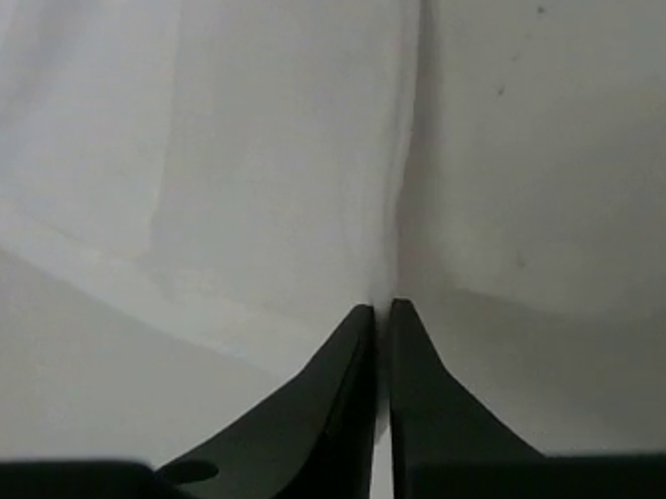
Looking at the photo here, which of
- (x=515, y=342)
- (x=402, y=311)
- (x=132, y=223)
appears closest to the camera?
(x=402, y=311)

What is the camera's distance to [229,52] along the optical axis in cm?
18.8

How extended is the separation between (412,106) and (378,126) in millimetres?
10

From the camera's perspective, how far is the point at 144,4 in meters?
0.205

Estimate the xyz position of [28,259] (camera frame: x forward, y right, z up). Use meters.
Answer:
(0.289, -0.107, -0.003)

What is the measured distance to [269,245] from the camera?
0.657ft

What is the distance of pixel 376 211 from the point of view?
172 millimetres

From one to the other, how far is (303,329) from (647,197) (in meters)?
0.098

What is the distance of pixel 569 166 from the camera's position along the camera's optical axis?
0.139 metres

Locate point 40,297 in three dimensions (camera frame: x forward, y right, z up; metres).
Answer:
(0.293, -0.105, -0.017)

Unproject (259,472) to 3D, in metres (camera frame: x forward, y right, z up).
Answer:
(0.075, -0.007, -0.021)

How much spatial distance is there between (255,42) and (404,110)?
4.4 cm

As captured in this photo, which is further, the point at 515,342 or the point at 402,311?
the point at 515,342

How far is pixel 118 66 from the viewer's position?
0.220 m

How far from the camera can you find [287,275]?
19.9cm

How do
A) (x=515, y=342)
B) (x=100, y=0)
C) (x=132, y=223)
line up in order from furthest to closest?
(x=132, y=223), (x=100, y=0), (x=515, y=342)

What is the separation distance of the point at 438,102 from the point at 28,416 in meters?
0.249

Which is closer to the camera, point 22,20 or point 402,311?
point 402,311

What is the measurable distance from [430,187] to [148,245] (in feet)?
0.350

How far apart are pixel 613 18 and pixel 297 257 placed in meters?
0.098

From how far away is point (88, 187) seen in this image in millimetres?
249

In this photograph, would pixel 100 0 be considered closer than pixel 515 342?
No

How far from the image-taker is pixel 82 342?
0.282 meters
